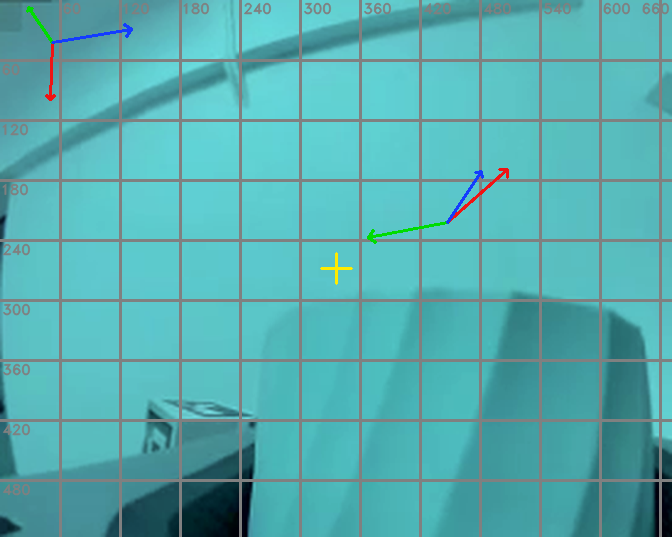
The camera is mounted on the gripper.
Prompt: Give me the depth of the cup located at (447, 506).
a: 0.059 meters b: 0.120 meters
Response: a: 0.059 meters

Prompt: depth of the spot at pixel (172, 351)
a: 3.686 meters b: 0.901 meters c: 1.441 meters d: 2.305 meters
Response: b: 0.901 meters

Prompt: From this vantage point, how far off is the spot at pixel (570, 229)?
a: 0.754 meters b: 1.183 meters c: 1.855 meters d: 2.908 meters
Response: a: 0.754 meters

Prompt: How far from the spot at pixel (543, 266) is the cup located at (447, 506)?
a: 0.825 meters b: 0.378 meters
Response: a: 0.825 meters

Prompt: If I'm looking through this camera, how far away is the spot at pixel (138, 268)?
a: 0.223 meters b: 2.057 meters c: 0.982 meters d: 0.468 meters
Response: c: 0.982 meters

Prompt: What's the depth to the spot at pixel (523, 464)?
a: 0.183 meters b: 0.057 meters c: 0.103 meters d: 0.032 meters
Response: b: 0.057 meters

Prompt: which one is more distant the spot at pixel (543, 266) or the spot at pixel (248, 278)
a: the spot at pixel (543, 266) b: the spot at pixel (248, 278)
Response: b: the spot at pixel (248, 278)

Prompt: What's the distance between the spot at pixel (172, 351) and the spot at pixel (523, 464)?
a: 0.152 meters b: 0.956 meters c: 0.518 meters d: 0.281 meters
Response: b: 0.956 meters

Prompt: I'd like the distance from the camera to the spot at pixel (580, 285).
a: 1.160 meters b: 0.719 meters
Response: b: 0.719 meters

